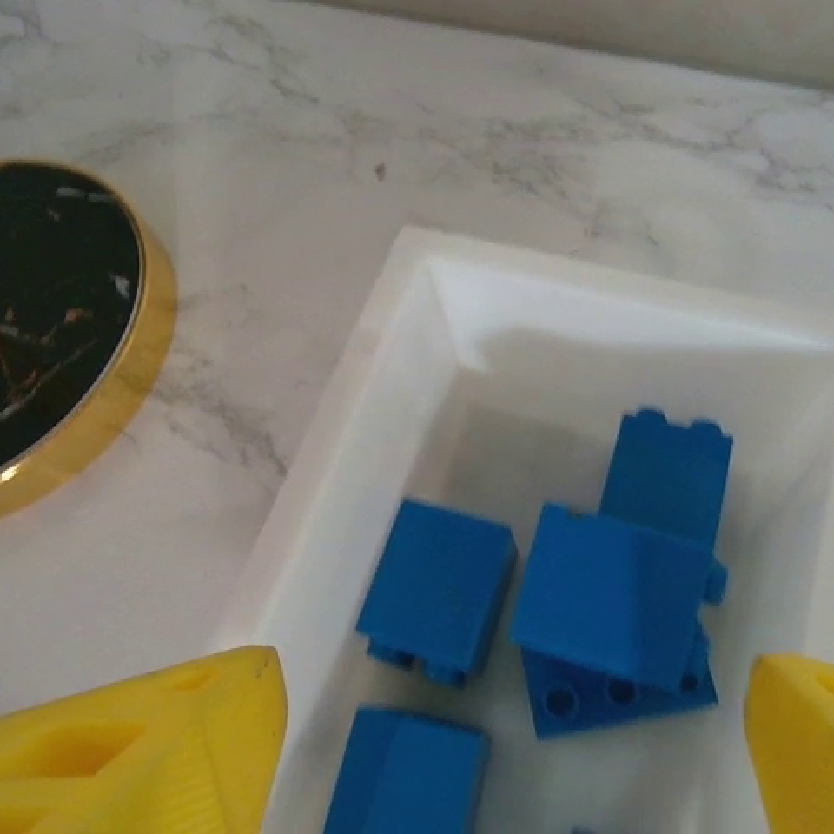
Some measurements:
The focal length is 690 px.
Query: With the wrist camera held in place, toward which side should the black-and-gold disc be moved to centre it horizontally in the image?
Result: right
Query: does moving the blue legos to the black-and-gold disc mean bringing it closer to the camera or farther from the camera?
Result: farther
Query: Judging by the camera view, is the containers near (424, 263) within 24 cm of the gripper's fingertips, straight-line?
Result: Yes.
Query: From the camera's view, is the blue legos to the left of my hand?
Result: No.
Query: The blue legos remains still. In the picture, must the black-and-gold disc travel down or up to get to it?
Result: down
